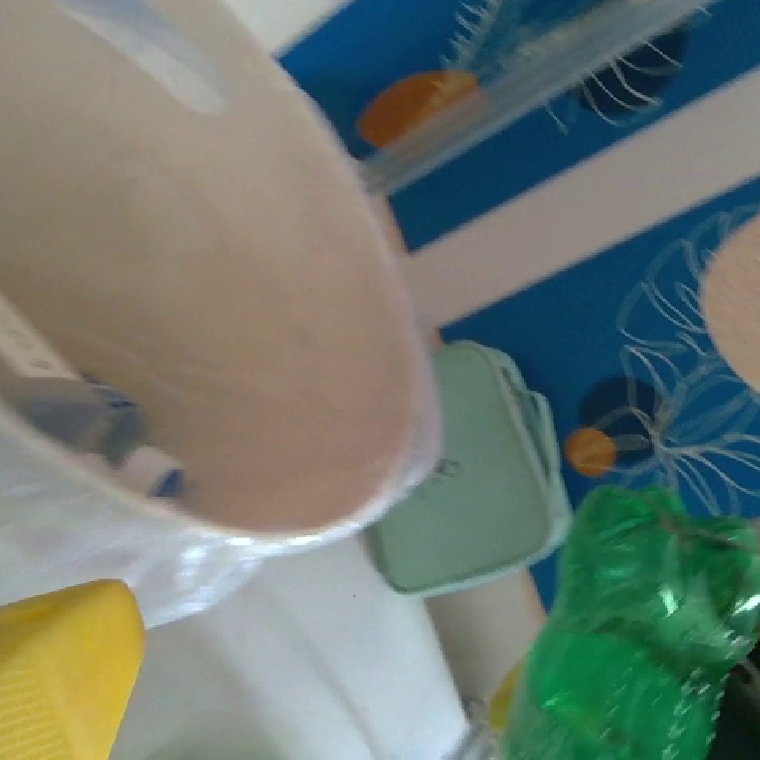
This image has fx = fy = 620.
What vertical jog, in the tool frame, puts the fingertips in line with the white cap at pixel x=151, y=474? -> Go 12.0 centimeters down.
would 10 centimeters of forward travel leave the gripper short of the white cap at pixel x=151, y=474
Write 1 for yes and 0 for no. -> 1
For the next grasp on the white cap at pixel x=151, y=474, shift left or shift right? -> Left, I think.
